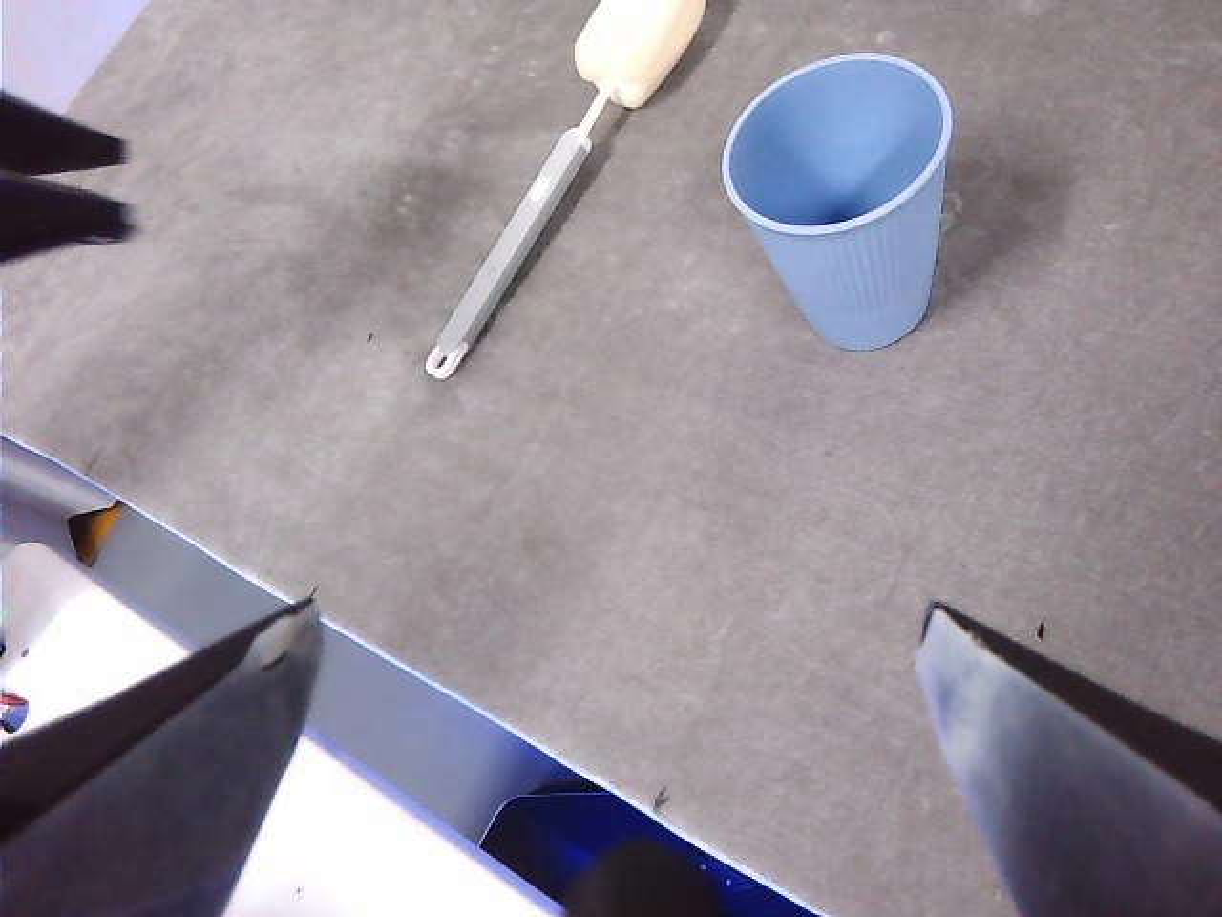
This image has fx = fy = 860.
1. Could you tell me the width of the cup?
The estimated width of the cup is 8.1 centimeters.
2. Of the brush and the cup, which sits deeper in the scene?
In this photo, of the brush and the cup, the more distant one is the brush.
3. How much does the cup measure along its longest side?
Based on the photo, the length of the cup is estimated at 11.4 centimeters.
